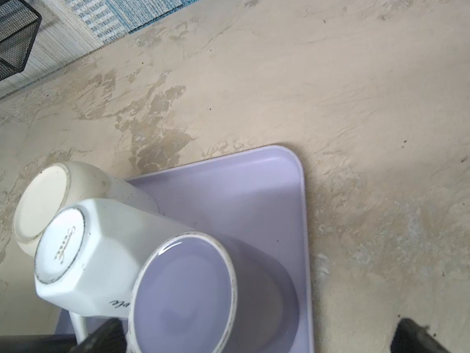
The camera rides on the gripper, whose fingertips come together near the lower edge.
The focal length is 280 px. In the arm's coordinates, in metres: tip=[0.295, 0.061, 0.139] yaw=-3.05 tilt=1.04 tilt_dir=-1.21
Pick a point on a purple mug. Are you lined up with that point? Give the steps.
Purple mug: at (185, 304)
Going straight down, the gripper lands at: (329, 342)
Gap right in the image ≈ -0.060 m
Gap up in the image ≈ 0.018 m
Image right, in the arm's axes = (cos(yaw), sin(yaw)) = (cos(-3.05), sin(-3.05)) = (-0.996, -0.091)
Image up, in the arm's axes = (-sin(yaw), cos(yaw)) = (0.091, -0.996)
Move = gap right × image right + gap up × image up = -0.060 × (-0.996, -0.091) + 0.018 × (0.091, -0.996) = (0.061, -0.012) m
New position = tip + move = (0.295, 0.061) + (0.061, -0.012) = (0.356, 0.049) m
Length of the move = √(0.061² + (-0.012)²) = 0.062 m
Lined up (within 0.02 m)? 0.062 ≥ 0.02, so no
